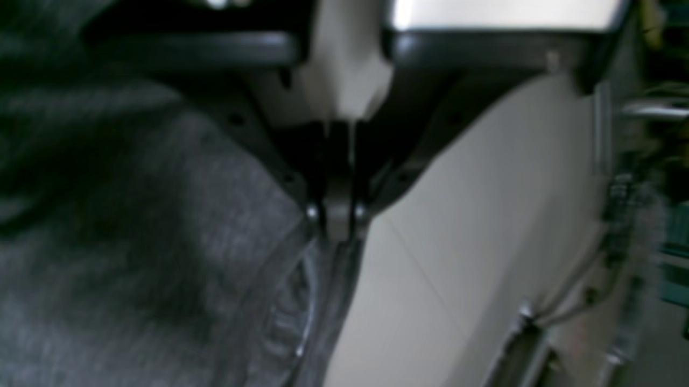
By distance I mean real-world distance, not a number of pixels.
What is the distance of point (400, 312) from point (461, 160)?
160mm

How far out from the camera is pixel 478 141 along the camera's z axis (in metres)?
0.299

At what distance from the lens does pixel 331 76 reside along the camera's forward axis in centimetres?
18.0

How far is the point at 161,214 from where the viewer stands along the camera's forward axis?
13.2 cm

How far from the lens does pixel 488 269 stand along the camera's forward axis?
33.8 centimetres

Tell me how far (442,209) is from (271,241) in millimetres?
179

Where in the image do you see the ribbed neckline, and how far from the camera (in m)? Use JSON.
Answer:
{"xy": [290, 316], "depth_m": 0.178}

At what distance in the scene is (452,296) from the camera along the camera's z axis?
29.8cm

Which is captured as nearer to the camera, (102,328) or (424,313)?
(102,328)

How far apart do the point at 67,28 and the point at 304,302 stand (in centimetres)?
17.4

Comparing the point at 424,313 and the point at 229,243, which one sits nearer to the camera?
the point at 229,243

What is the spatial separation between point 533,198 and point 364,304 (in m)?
0.308

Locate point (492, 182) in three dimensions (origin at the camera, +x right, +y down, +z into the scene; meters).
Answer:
(0.171, -0.011, 0.325)

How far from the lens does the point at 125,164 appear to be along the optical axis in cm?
12.3

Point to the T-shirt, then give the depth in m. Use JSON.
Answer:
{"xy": [134, 252], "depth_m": 0.128}

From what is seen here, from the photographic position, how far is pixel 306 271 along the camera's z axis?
0.590 ft

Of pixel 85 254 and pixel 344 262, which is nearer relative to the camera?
pixel 85 254

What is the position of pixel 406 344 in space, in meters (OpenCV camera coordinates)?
(0.056, 0.137, 0.256)

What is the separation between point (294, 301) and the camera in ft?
0.584
